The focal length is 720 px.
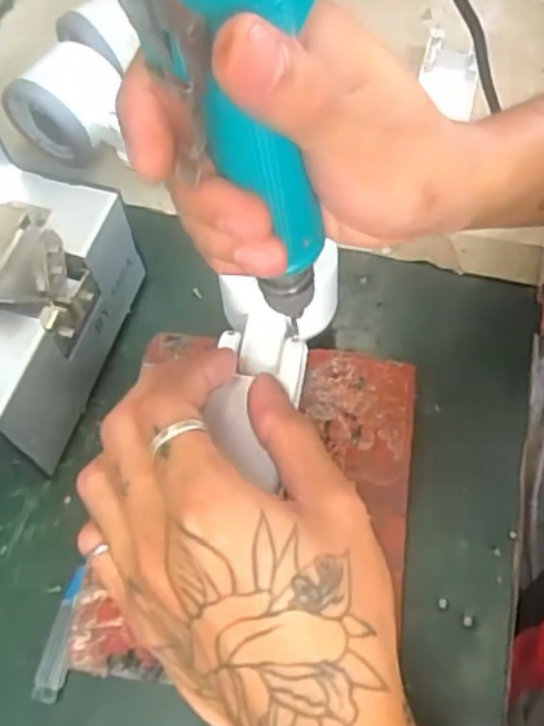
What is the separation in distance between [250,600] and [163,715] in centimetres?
12.0

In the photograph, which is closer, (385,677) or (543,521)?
(385,677)

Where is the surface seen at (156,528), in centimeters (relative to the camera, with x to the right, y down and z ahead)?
(-3.7, 5.3, 25.8)

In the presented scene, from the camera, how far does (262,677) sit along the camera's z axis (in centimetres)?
24.8

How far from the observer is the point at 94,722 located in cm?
33.5

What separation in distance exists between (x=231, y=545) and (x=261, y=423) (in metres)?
0.062

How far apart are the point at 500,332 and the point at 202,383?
189mm

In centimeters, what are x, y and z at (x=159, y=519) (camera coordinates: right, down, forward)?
(-3.6, 5.0, 25.7)

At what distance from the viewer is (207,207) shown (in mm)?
222

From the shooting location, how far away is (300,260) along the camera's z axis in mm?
263

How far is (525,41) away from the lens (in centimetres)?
47.5

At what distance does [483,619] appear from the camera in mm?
336

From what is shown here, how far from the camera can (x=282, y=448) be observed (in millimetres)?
287

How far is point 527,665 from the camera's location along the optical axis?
607mm

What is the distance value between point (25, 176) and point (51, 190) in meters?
0.014

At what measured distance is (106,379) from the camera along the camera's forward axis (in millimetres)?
403

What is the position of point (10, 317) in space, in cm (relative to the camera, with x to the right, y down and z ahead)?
(-11.2, -2.3, 32.5)

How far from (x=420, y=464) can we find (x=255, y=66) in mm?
247

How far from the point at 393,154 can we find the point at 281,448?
0.126 metres
